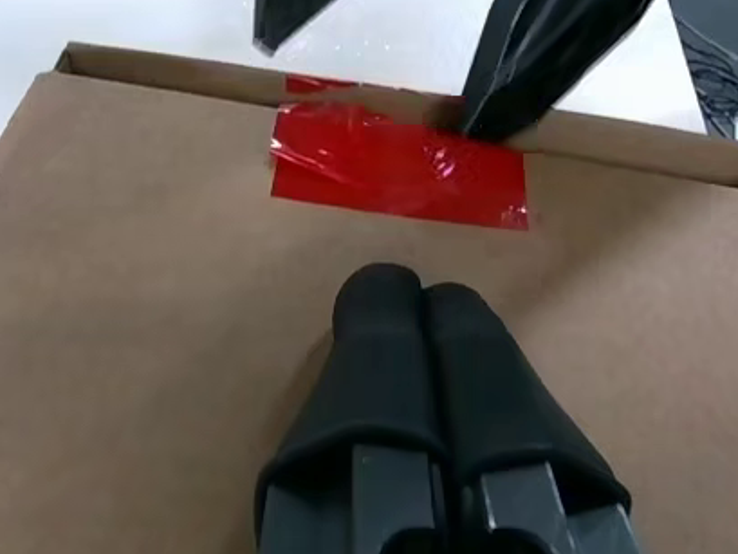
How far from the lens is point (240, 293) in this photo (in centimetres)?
11.0

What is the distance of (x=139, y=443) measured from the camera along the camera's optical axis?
0.304 ft

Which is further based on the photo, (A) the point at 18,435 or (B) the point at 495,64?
(B) the point at 495,64

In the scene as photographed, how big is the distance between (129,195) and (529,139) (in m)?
0.078

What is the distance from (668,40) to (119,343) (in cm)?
24.5

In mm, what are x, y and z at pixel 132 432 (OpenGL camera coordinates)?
(-31, -20, -94)

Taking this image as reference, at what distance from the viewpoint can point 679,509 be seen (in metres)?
0.096

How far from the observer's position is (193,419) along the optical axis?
9.5cm

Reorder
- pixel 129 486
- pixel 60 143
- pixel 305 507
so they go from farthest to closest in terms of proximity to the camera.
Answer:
1. pixel 60 143
2. pixel 129 486
3. pixel 305 507

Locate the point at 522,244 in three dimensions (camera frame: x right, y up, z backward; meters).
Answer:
(0.026, 0.006, -0.124)

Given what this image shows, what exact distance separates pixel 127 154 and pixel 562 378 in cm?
8.3

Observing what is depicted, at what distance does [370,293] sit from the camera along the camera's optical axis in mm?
96

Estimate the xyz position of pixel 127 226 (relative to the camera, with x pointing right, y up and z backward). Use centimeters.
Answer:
(-4.0, 0.8, -11.6)

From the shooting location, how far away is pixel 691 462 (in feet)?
0.331

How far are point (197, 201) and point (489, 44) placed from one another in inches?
2.63

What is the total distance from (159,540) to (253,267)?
4.4cm

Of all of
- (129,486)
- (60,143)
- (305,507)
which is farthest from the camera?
(60,143)

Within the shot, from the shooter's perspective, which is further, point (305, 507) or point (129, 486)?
point (129, 486)

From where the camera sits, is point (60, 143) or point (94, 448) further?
point (60, 143)

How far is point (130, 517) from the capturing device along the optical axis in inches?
3.41

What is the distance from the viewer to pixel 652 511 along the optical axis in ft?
0.314

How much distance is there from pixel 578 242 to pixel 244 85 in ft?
0.239

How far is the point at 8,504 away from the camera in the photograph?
0.087 metres
